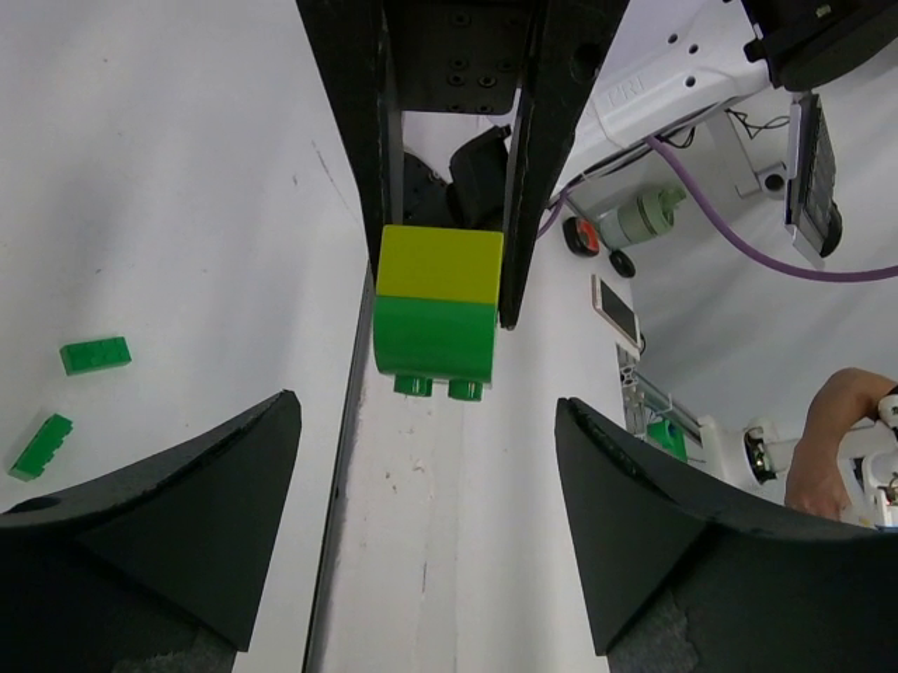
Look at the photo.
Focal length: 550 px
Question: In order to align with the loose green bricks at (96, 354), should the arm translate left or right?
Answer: Left.

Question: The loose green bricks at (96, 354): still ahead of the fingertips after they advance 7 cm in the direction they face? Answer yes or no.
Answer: Yes.

